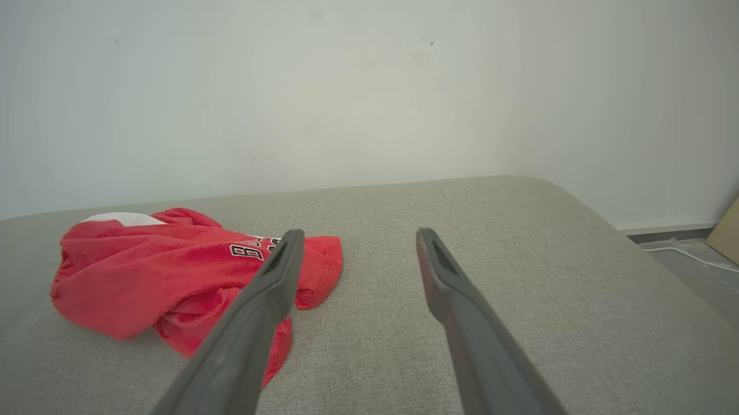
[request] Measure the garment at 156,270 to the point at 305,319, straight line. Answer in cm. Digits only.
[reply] 12.1
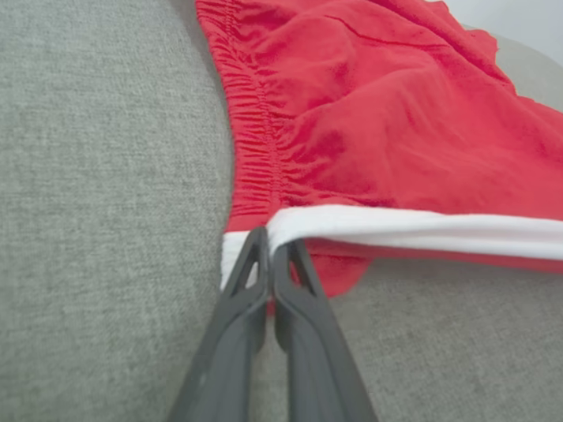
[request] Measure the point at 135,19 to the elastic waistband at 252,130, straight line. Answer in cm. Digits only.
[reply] 7.4
